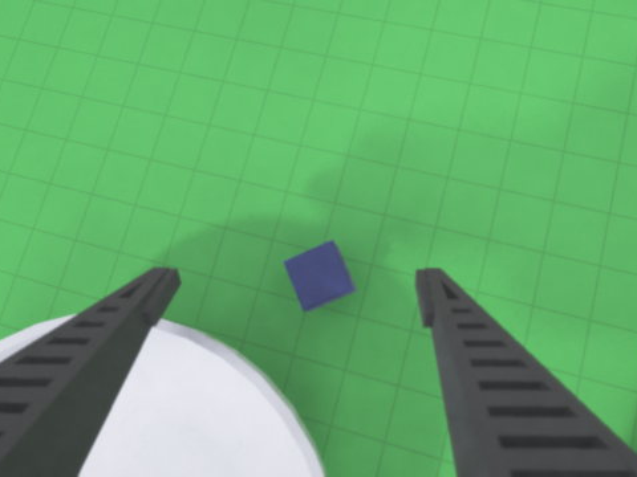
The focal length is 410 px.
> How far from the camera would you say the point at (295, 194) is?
about 16.4 cm
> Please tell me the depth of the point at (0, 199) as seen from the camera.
about 18.5 cm
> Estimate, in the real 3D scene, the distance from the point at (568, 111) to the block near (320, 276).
about 11.5 cm
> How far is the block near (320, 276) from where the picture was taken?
about 13.8 cm
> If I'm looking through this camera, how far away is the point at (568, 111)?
about 15.0 cm
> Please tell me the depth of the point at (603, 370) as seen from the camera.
about 13.5 cm
